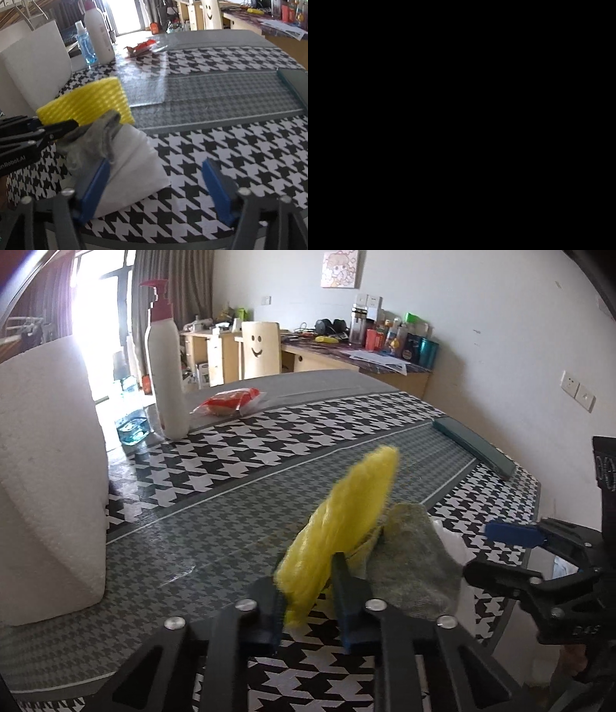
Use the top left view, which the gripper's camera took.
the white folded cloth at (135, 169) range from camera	132 mm
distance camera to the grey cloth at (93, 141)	135 mm
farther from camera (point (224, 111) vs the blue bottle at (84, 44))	the blue bottle at (84, 44)
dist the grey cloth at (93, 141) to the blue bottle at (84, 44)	344 mm
